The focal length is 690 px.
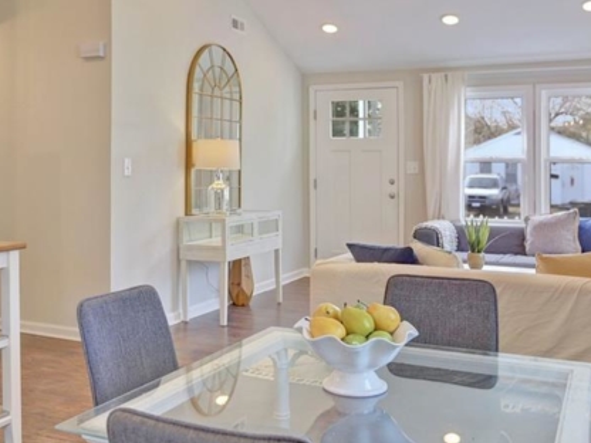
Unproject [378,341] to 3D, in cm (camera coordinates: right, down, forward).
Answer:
(19, 28, 167)

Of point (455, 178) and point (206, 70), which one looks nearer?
point (206, 70)

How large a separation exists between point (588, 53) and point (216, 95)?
3.51m

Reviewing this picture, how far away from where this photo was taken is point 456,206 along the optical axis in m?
6.91

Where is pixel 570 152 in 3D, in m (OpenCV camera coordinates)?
(2.66, -0.67, 6.81)

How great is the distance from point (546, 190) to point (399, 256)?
11.5 ft

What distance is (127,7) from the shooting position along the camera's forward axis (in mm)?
4652

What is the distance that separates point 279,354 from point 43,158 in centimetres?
330

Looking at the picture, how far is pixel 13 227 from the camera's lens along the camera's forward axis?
4937mm

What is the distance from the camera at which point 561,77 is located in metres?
6.78

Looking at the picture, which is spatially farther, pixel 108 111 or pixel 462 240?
pixel 462 240

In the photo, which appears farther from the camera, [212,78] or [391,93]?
[391,93]

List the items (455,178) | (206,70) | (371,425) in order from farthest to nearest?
1. (455,178)
2. (206,70)
3. (371,425)

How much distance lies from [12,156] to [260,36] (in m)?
2.69

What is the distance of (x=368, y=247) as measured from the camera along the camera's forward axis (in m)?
4.04

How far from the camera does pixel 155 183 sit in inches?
198

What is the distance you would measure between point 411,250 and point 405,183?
3.35 metres

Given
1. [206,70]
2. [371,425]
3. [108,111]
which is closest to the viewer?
[371,425]

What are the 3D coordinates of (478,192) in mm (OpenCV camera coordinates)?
(1849, -300, 7128)

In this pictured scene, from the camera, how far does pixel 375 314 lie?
5.76 ft

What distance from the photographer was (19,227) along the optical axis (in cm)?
493

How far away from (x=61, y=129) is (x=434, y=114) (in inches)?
149

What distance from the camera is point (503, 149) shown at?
7.01 m
